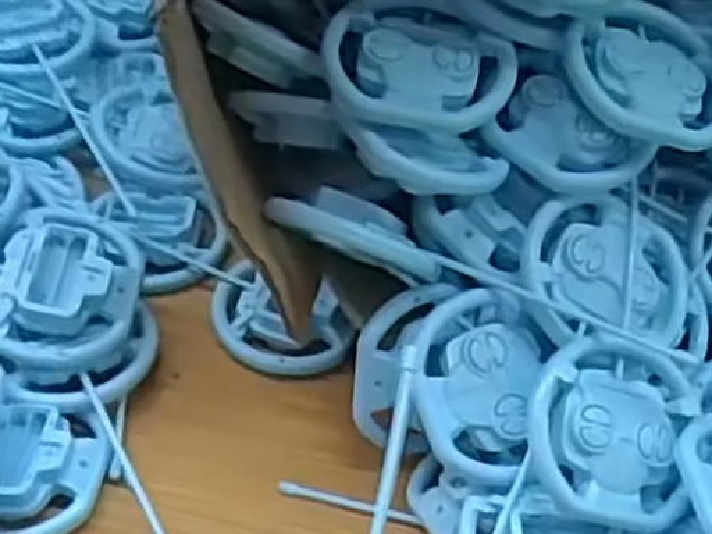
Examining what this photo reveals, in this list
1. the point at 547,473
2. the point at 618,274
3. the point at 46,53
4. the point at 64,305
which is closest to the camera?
the point at 547,473

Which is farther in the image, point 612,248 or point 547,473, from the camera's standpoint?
point 612,248

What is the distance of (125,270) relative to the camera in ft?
2.12

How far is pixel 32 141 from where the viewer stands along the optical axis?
0.79m

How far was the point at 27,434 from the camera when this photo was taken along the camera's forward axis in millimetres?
609

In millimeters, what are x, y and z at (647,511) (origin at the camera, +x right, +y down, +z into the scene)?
(149, 125, 516)

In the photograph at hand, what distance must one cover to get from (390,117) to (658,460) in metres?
0.23

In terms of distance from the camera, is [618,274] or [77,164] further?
[77,164]

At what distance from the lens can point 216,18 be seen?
59.1cm

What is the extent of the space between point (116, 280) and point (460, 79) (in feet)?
0.80

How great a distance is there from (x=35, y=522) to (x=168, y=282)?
194mm

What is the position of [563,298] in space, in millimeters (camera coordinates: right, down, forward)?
(113, 17, 554)

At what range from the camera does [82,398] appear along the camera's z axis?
621 millimetres

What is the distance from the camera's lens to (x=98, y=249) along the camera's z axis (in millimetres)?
649

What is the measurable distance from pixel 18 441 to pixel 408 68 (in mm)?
305

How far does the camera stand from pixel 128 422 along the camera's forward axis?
63.4cm

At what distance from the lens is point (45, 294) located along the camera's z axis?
2.044 feet

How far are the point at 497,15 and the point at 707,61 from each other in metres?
0.12

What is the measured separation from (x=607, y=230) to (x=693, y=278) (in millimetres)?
87

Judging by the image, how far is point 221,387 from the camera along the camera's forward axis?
66.3 cm

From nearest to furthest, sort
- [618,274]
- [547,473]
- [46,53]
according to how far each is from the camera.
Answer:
[547,473] < [618,274] < [46,53]

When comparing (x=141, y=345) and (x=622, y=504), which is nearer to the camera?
(x=622, y=504)

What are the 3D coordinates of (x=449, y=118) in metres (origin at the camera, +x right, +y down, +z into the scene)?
(0.050, -0.079, 0.548)
